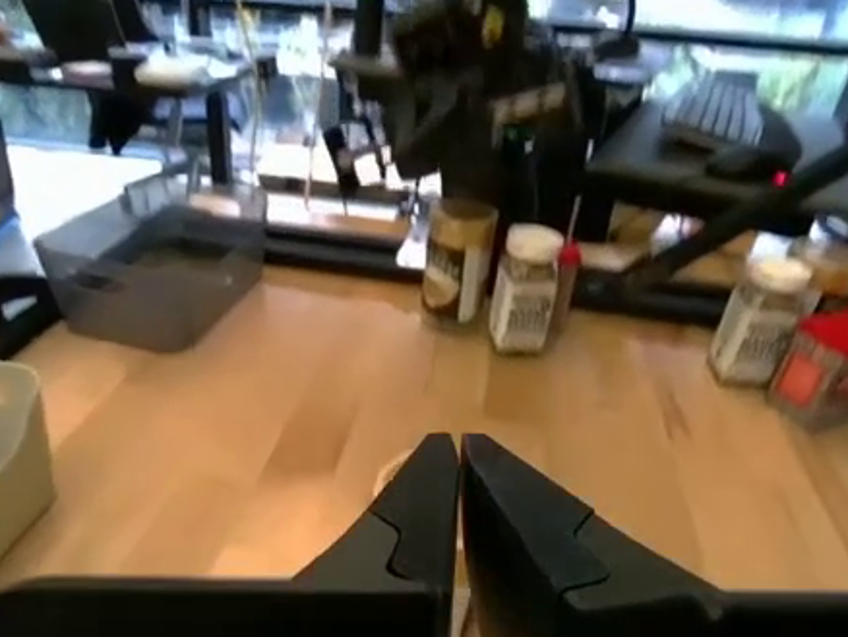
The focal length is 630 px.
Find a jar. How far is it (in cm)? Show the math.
Pixel: (771, 303)
Edges: (725, 382), (795, 260)
Size in pixels = sqrt((795 - 725)^2 + (382 - 260)^2) = 141 px
Actual size: about 11.2 cm
Distance = focal length * actual size / size in pixels = 630 * 11.2 / 141 = 50.0 cm
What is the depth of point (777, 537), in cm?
39.7
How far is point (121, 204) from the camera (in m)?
0.62
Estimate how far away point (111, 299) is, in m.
0.51
